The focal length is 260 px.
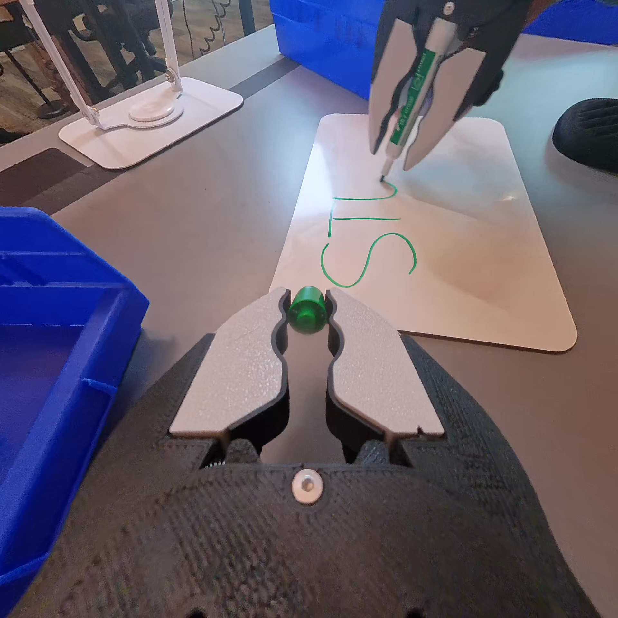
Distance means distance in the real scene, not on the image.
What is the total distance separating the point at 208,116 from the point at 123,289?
1.088 feet

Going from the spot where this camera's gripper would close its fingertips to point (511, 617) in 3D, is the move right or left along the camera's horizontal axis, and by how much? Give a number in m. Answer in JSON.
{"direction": "right", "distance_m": 0.029}

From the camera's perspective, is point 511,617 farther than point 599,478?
No

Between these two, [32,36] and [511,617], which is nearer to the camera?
[511,617]

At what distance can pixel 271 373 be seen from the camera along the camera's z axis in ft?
0.259

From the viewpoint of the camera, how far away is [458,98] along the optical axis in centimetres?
20.1

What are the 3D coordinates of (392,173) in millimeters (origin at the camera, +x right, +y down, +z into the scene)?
(93, -151, 289)

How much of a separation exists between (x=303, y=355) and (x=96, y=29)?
213.1cm

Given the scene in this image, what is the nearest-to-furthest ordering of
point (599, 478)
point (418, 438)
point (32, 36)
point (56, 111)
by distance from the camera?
point (418, 438), point (599, 478), point (32, 36), point (56, 111)

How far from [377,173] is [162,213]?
0.239m

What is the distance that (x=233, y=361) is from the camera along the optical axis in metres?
0.083

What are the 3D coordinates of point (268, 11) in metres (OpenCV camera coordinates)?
(-0.476, -3.507, 3.056)

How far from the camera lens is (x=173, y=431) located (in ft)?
0.206

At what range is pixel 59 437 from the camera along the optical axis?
0.124m

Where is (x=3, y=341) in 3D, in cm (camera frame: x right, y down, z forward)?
(-23.9, 2.6, 20.3)

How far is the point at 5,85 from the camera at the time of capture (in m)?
2.295

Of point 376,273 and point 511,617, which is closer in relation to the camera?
point 511,617

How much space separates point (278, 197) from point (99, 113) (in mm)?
341

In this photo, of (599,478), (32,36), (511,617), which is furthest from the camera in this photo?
(32,36)

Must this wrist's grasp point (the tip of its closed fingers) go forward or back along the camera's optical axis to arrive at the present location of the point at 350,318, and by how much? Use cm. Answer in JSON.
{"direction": "back", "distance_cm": 4.0}

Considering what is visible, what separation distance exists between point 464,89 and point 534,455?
256mm

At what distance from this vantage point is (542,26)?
1.544 feet

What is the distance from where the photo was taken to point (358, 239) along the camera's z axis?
0.244m

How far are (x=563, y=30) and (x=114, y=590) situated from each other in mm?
839

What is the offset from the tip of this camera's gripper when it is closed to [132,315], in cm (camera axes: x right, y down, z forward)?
(-11.7, 1.3, 2.7)

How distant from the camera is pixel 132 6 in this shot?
120.4 cm

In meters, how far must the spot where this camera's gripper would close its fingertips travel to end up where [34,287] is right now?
0.179
